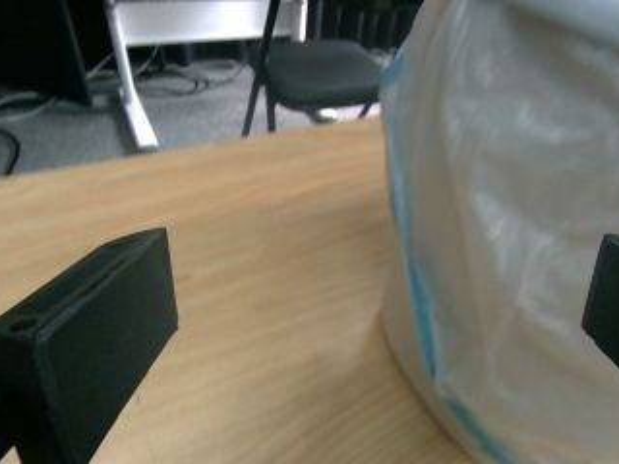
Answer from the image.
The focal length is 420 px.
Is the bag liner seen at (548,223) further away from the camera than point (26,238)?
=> no
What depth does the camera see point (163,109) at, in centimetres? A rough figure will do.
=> It's 187 cm away.
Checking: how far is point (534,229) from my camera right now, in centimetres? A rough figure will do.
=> Point (534,229) sits about 15 cm away.
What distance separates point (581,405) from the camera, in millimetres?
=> The depth is 160 mm.
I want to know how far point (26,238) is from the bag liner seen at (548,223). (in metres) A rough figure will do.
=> roughly 0.41 m
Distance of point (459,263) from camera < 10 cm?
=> no
